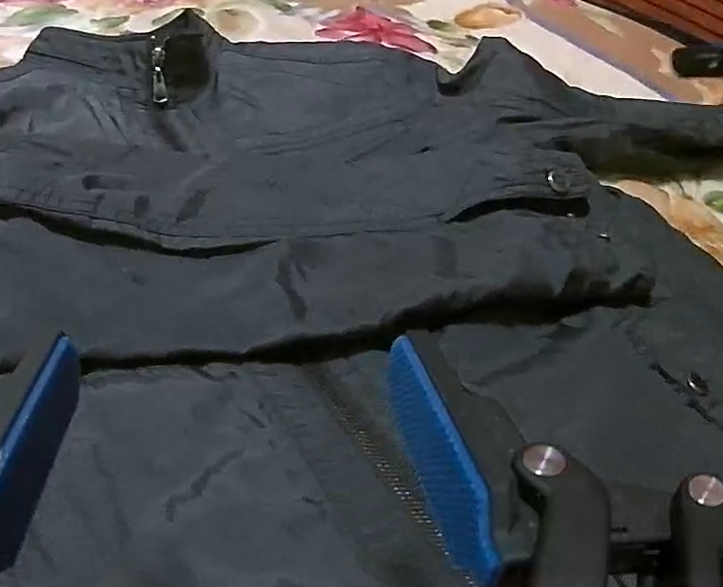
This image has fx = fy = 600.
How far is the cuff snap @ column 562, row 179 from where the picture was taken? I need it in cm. 35.2
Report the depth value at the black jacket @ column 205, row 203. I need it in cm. 31.0
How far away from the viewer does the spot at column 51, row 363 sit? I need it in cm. 9.4
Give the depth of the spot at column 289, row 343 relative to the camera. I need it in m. 0.242
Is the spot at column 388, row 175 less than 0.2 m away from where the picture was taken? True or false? False.
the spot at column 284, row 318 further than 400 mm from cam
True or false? False.
